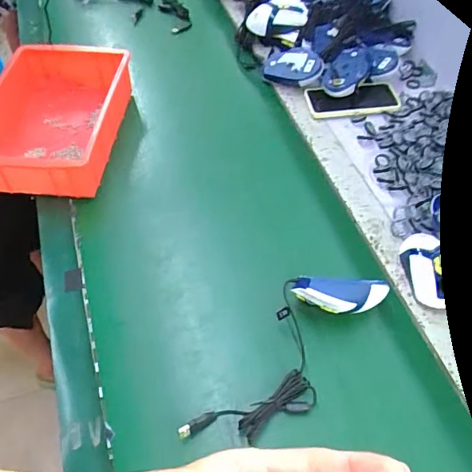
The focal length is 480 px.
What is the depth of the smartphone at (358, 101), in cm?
86.5
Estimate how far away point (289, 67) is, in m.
0.887
